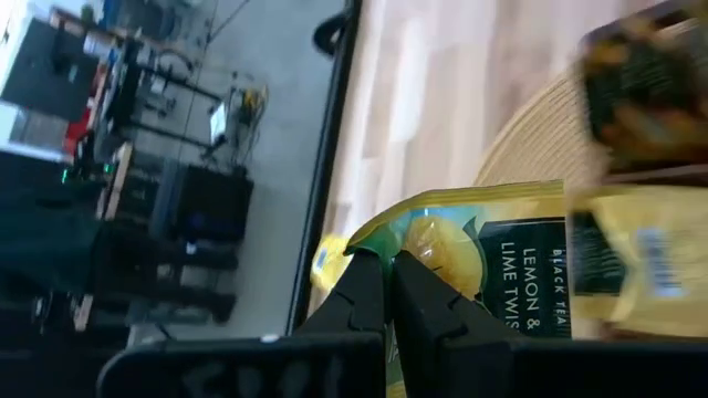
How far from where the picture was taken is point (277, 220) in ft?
7.823

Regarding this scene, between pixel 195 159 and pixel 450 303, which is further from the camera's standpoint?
pixel 195 159

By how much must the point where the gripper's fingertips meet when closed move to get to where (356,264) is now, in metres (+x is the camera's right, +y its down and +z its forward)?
(-0.010, -0.003, -0.017)

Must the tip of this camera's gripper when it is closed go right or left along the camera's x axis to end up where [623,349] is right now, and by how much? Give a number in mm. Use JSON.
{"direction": "right", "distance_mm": 17}

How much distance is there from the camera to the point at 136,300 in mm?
2573

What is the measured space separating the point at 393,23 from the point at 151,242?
2.616 metres

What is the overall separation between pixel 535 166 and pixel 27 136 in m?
3.864

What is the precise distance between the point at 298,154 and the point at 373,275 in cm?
232.7

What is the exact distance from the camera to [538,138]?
27.1cm

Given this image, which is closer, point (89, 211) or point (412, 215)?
point (412, 215)

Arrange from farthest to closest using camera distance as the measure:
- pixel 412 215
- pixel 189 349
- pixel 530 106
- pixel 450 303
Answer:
pixel 530 106, pixel 412 215, pixel 450 303, pixel 189 349

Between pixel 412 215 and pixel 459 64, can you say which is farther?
pixel 459 64

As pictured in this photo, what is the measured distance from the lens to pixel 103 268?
242.6 centimetres

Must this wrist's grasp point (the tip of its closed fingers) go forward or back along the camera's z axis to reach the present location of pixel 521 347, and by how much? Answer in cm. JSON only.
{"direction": "back", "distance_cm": 7.2}

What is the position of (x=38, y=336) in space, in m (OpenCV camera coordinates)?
(-2.286, 0.964, 2.543)

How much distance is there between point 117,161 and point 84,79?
0.684 meters

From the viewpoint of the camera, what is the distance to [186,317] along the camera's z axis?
2.875 metres

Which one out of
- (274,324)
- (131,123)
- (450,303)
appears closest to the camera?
(450,303)

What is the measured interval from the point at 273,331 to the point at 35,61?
95.37 inches

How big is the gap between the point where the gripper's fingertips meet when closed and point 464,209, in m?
0.029

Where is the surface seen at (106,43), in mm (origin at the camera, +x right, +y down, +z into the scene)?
(-1817, -1152, 2571)

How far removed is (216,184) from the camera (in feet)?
8.485

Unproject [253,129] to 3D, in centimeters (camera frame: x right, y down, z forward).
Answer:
(-87.4, -61.3, 303.1)

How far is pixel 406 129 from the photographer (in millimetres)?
387

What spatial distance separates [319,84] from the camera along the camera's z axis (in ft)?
7.686

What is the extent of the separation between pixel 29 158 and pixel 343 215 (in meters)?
3.594

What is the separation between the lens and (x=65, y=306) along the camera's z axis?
2499 millimetres
